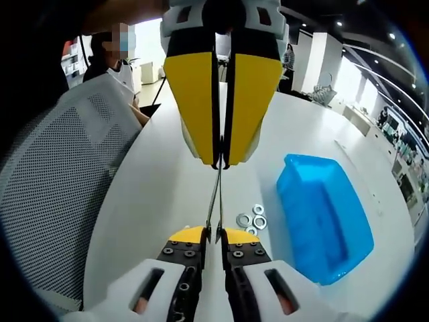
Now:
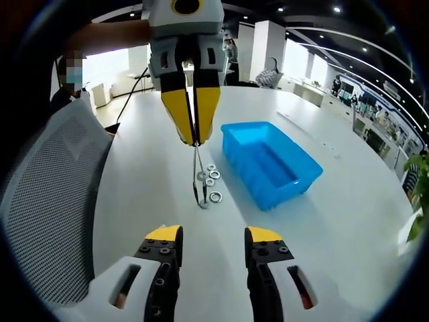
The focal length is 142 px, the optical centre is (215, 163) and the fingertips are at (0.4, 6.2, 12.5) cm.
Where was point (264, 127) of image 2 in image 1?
[330, 167]
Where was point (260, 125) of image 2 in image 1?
[327, 163]
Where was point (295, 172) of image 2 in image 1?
[346, 239]
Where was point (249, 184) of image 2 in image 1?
[297, 249]
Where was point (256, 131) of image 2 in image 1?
[321, 169]
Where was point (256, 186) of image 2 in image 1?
[307, 257]
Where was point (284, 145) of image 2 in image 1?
[345, 197]
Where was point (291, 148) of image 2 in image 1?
[352, 204]
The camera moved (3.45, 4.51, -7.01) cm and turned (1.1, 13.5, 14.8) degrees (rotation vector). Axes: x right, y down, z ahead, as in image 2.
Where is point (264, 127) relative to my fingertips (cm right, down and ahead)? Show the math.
Same point in image 1: (330, 167)
Lens distortion: too large to triangulate
Depth by eye: about 29.2 cm
Right of the camera: about 10.8 cm
Down from the camera: about -8.0 cm
From the fingertips = (right, down, depth) - fingertips = (10.8, -8.0, 29.2) - (0.4, 6.2, 12.5) = (10.4, -14.2, 16.7) cm
Between the fingers? no
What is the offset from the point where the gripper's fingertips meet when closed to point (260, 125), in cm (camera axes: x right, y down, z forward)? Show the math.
Same point in image 1: (327, 163)
Lens distortion: too large to triangulate
Depth by eye: about 28.7 cm
Right of the camera: about 9.7 cm
Down from the camera: about -8.2 cm
From the fingertips = (right, down, depth) - fingertips = (9.7, -8.2, 28.7) - (0.4, 6.2, 12.5) = (9.3, -14.4, 16.2) cm
Between the fingers? no
